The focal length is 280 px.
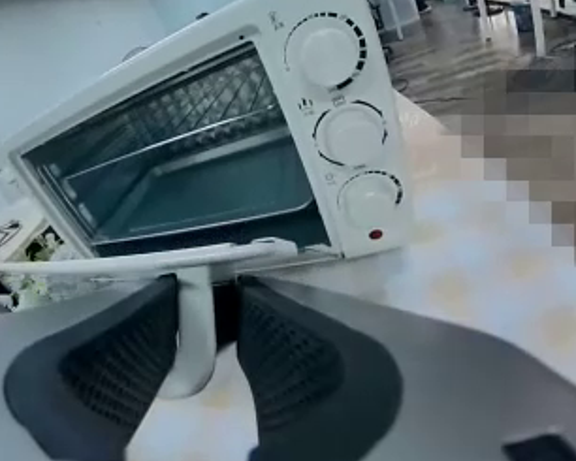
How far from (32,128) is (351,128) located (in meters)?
0.318

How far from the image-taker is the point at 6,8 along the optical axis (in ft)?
5.291

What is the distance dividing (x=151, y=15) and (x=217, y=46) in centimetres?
618.4

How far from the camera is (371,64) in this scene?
0.571 feet

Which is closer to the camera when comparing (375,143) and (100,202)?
(375,143)

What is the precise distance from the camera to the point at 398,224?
277 mm

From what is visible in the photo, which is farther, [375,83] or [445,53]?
[445,53]

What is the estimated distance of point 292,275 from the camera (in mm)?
329

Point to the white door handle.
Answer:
(144,260)

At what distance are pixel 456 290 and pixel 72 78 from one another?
4350 mm

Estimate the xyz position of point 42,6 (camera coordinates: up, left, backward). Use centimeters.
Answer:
(282.2, 321.0, -204.7)

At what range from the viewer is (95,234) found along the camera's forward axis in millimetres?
355

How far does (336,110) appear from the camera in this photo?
19.8 centimetres

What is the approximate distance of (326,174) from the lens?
0.792ft

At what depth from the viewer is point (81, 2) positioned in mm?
2613

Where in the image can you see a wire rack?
[183,119]

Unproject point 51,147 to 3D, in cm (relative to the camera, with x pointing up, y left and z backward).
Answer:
(8.5, 28.7, -26.3)

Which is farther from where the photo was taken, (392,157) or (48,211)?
(48,211)

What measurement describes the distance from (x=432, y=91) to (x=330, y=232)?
2.417m
